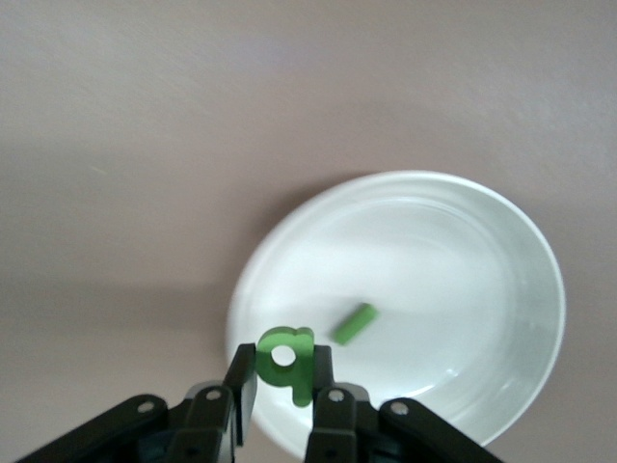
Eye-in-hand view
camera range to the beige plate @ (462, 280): 22.9 cm
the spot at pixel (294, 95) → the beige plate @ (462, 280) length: 14.8 cm
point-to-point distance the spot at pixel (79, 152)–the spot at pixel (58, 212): 3.7 cm
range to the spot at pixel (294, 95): 20.2 cm
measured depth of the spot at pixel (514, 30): 20.2 cm
